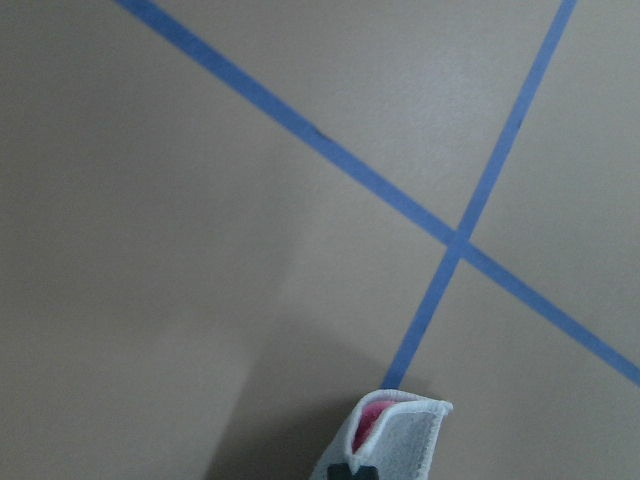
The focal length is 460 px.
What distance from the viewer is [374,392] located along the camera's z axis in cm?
22.9

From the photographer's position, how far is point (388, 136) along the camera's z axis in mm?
243

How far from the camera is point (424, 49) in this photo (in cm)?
25.3

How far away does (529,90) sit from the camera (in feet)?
0.92

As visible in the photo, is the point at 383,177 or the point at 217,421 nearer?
the point at 217,421

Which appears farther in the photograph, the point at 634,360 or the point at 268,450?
the point at 634,360

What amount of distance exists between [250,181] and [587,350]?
0.758 feet

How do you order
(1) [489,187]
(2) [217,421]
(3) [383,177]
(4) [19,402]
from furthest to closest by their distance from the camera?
1. (1) [489,187]
2. (3) [383,177]
3. (2) [217,421]
4. (4) [19,402]

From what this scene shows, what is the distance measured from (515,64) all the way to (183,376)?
9.90 inches

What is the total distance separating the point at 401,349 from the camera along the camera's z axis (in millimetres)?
240

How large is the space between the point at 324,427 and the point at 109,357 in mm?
103

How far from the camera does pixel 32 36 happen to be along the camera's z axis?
0.19 metres

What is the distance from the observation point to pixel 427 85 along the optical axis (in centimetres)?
25.3

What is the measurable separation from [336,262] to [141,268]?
0.09 meters

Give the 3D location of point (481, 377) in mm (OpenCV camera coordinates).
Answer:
(90, 75, 257)

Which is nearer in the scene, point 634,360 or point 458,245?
point 458,245

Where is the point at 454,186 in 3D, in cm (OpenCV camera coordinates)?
(7.4, -3.1, 25.6)

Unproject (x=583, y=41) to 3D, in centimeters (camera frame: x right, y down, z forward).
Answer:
(16.9, -12.9, 29.7)

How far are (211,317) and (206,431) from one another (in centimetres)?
5.0

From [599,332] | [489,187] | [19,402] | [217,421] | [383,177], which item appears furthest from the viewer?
[599,332]

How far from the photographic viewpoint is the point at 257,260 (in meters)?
0.21

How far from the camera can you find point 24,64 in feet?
0.61

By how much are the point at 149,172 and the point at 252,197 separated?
0.05 meters
